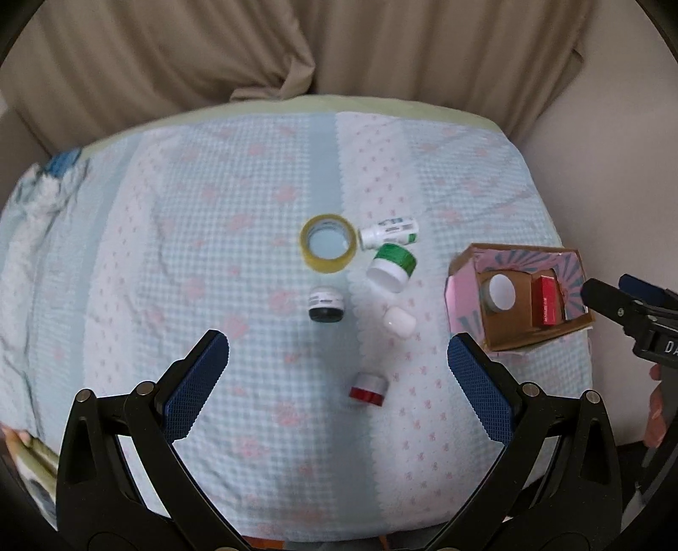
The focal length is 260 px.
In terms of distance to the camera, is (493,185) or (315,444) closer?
(315,444)

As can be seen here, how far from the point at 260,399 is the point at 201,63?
2.789 feet

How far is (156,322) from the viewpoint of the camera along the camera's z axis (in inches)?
14.52

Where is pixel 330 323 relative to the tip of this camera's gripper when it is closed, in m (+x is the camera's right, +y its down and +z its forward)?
(-0.012, 0.061, 0.269)

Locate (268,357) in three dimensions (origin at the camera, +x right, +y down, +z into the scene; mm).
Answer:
(-106, 147, 369)

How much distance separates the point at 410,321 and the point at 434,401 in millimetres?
141

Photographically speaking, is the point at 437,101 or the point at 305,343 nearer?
the point at 305,343

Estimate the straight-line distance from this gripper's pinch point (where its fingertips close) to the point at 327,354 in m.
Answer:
0.270

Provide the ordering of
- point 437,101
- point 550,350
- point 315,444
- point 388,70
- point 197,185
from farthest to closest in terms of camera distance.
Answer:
point 437,101 → point 388,70 → point 197,185 → point 550,350 → point 315,444

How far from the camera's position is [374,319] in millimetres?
406

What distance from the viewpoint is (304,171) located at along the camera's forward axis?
20.58 inches

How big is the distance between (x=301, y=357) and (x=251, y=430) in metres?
0.143

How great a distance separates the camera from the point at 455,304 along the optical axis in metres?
0.407

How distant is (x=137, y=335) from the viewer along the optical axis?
35.3 cm

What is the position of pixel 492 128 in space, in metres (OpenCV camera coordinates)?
(0.501, -0.433, 0.666)

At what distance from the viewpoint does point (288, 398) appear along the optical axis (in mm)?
345

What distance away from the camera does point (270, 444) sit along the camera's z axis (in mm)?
310

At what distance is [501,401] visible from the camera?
6.2cm

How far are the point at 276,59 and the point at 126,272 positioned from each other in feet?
2.121

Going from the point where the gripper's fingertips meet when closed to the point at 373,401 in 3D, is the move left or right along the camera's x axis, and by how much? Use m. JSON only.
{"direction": "right", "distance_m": 0.050}

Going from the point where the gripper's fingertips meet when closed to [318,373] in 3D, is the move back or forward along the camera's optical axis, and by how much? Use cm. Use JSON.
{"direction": "forward", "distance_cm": 23.5}

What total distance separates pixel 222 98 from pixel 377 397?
923mm

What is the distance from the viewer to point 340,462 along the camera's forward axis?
305 millimetres

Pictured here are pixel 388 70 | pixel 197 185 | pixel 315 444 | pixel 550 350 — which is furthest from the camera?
pixel 388 70

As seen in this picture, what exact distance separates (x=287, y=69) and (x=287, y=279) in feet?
1.957

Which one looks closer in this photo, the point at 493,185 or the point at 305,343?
the point at 305,343

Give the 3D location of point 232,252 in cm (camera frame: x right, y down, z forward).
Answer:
(-18.8, -1.6, 43.7)
